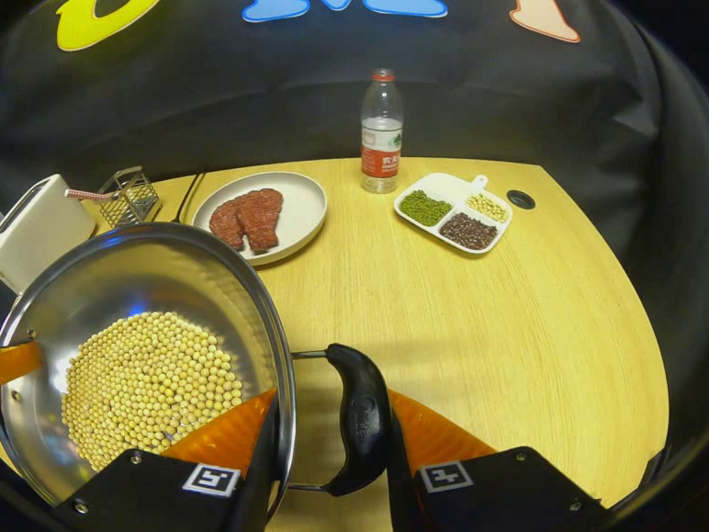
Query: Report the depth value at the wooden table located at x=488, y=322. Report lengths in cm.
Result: The camera is 30.6cm from the wooden table located at x=488, y=322.
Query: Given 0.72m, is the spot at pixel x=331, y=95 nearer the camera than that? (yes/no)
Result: Yes
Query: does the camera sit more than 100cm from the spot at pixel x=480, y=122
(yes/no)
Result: No
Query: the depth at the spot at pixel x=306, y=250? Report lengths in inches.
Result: The depth is 15.6in.
